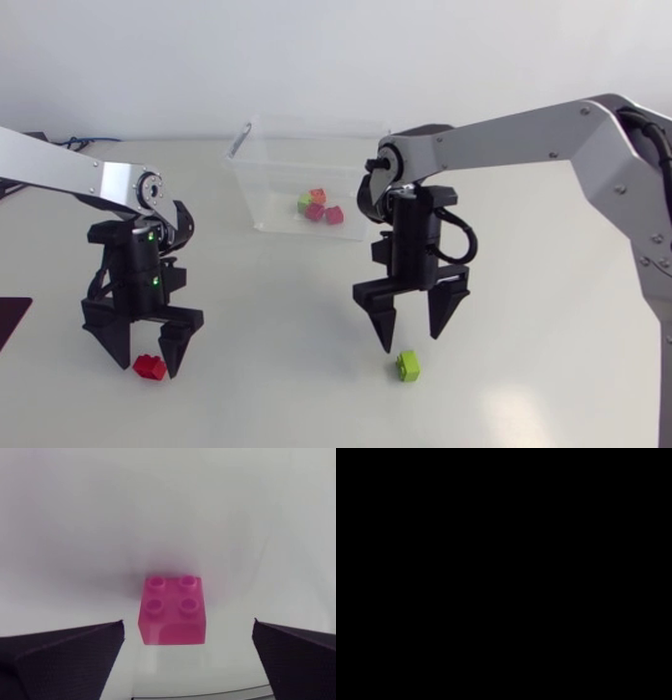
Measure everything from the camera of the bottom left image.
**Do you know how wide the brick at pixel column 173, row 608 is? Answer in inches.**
Around 1.2 in, I'd say.

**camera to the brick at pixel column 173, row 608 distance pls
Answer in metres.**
Around 0.103 m.

